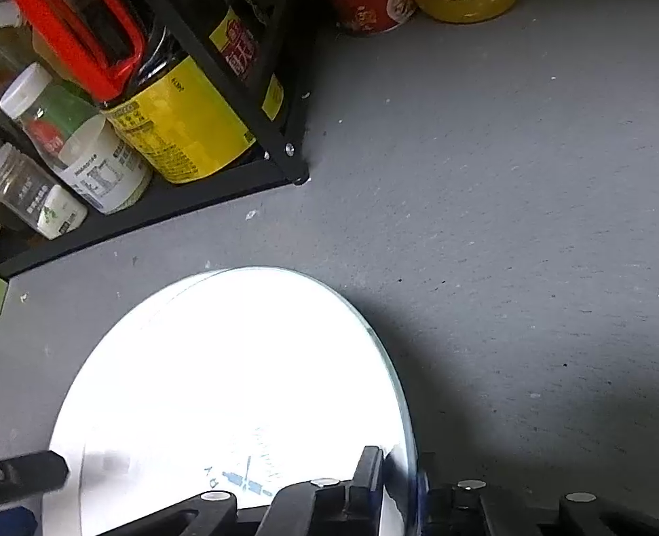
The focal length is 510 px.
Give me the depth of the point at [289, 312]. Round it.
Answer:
19 cm.
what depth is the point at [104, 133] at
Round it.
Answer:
32 cm.
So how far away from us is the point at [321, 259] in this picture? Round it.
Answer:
26 cm.
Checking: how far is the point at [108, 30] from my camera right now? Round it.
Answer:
23 cm.
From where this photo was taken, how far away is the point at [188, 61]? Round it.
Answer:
24 cm.
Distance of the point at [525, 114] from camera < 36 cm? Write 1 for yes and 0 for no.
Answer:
1
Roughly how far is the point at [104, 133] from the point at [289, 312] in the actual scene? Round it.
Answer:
22 cm.
